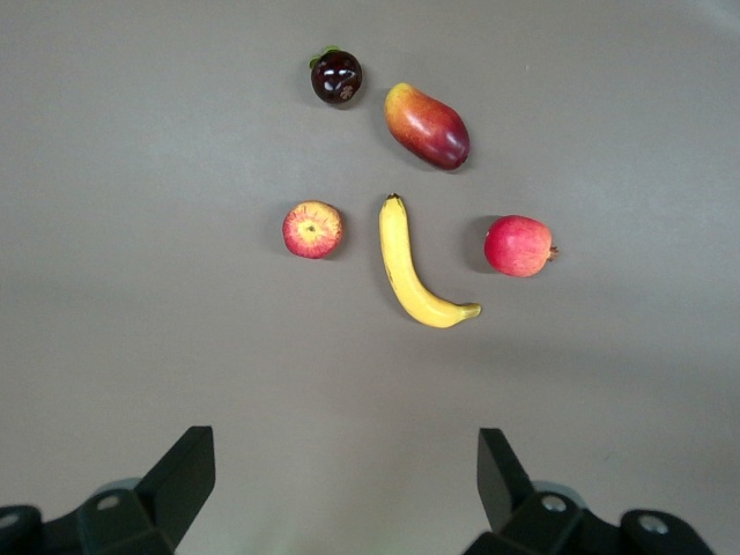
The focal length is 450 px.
Suppose the banana is pushed on its right side, camera view. Does it slide toward the apple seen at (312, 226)?

Yes

If a robot wrongly reported which side of the apple the banana is on, what did it report, left or right?

Left

